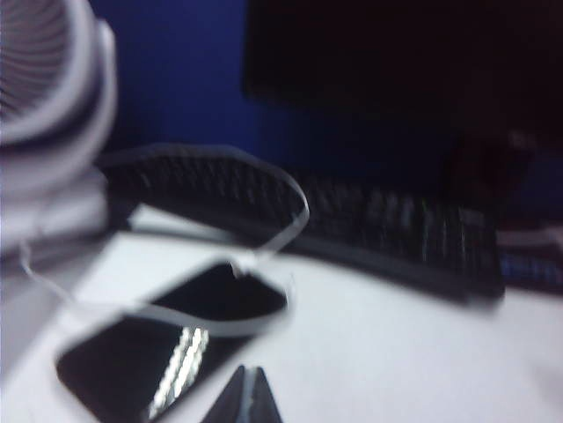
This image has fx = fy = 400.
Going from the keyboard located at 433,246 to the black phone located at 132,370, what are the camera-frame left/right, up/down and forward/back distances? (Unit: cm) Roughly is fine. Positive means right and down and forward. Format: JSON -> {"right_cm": -25, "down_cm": 7, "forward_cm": -16}
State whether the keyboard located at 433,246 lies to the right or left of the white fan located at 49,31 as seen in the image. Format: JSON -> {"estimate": "right"}
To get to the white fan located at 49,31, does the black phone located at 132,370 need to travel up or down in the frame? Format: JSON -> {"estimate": "up"}
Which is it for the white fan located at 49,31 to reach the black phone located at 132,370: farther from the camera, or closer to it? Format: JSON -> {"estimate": "closer"}
